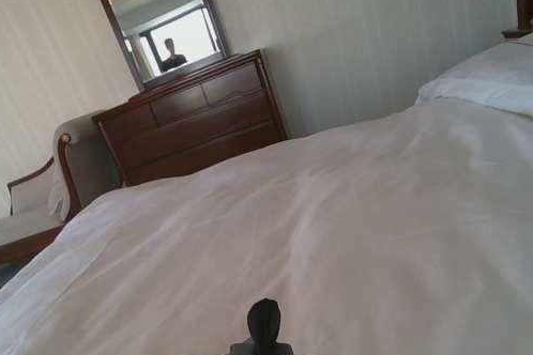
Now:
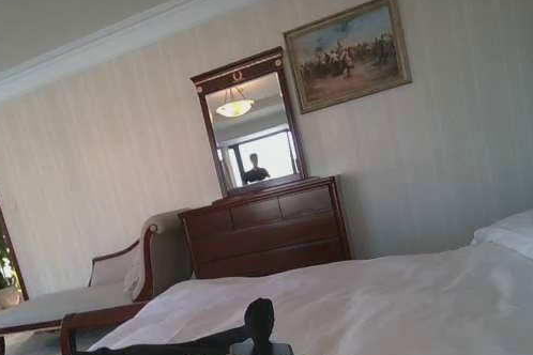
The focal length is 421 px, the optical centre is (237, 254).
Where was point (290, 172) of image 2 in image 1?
[211, 53]
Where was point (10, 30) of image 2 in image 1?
out of view
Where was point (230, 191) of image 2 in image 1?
[147, 84]
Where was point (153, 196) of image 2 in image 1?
[59, 101]
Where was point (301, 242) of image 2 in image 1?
[233, 130]
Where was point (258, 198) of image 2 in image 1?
[179, 86]
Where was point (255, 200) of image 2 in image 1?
[176, 89]
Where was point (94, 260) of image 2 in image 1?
[10, 185]
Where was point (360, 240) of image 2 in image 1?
[294, 118]
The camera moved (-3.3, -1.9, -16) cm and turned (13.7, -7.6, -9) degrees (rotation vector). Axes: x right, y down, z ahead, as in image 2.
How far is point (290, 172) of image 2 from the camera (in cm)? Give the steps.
Match in image 1: (211, 53)
Lens distortion: small
Without the rotation = (211, 53) rotated by (-13.7, 7.6, 9) degrees = (289, 168)
Disparity in y = 168 - 172 = -4 px, too small to triangulate
Depth: about 328.2 cm
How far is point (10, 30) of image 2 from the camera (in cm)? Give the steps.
Match in image 1: out of view, so can't triangulate
Depth: about 308.6 cm
